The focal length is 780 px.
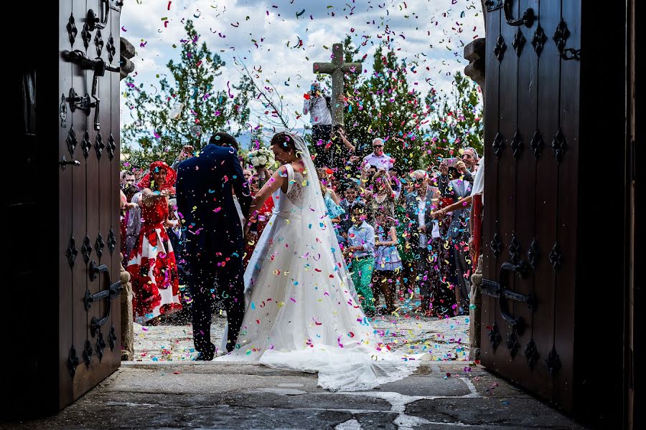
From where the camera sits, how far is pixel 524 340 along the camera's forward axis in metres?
4.41

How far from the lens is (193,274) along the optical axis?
20.7ft

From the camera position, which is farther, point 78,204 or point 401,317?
point 401,317

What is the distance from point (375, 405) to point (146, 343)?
365 cm

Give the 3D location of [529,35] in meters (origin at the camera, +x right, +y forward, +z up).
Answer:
(1.15, 4.32, 1.00)

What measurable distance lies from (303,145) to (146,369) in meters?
2.41

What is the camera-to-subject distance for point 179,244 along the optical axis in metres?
9.55

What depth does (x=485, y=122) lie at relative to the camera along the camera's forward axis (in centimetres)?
507

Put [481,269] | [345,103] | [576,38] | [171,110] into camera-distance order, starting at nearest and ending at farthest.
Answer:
1. [576,38]
2. [481,269]
3. [171,110]
4. [345,103]

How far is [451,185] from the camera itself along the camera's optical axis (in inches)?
348

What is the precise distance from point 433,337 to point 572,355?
385 centimetres

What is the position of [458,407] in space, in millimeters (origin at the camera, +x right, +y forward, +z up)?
(727, 4176, -1036)

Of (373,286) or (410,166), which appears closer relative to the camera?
(373,286)

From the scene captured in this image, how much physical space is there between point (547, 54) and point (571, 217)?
916 millimetres

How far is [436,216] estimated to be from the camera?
8594 millimetres

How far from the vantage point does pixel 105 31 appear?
480 cm

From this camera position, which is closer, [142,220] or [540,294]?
[540,294]

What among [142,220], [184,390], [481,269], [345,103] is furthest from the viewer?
[345,103]

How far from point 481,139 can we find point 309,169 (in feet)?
41.2

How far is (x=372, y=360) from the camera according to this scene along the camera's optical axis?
5.65 metres

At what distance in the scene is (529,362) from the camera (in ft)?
14.2

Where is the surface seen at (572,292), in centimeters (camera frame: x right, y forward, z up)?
(120, 375, -38)

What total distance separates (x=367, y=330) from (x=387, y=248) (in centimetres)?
314
